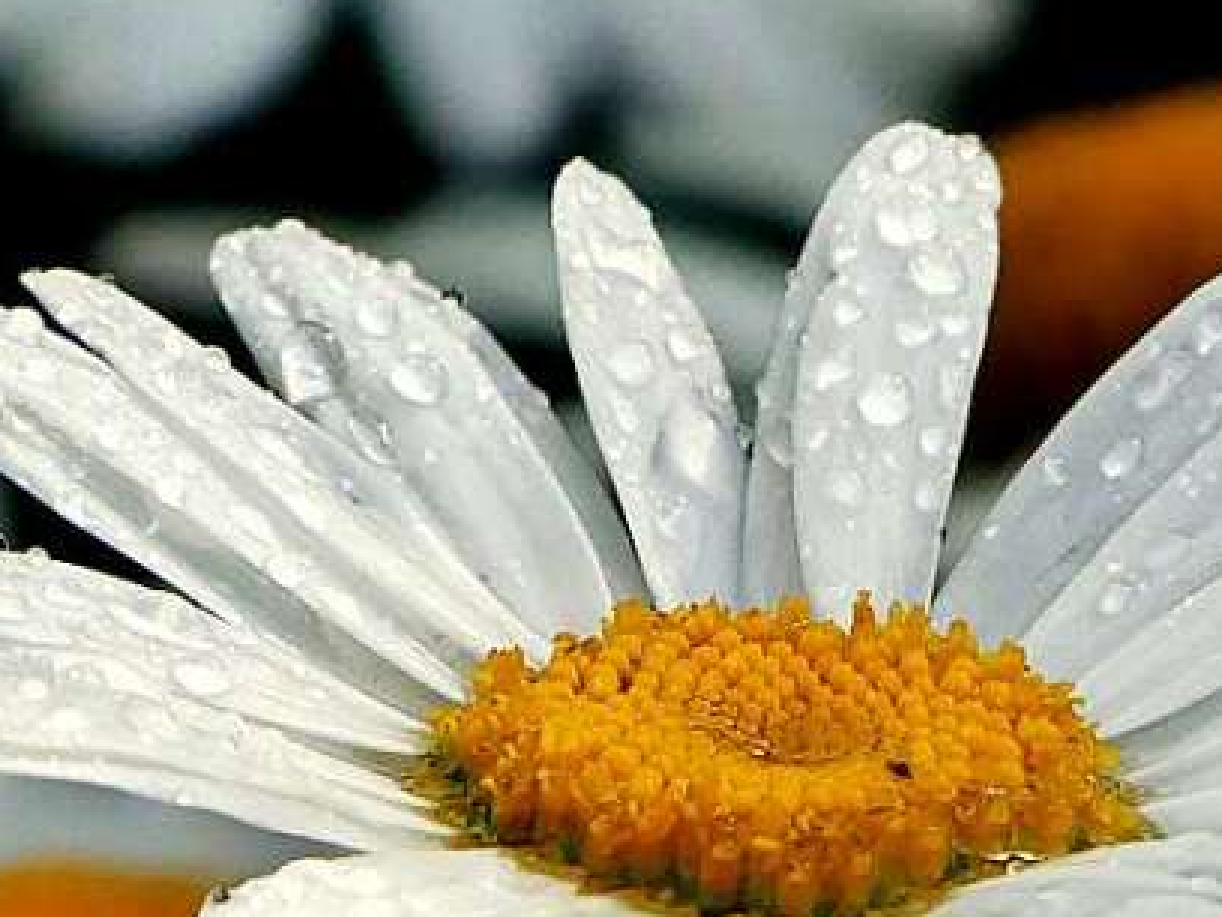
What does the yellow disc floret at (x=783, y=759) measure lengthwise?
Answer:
That's around 2.0 cm.
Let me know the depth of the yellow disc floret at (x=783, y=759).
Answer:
Roughly 21.9 cm.
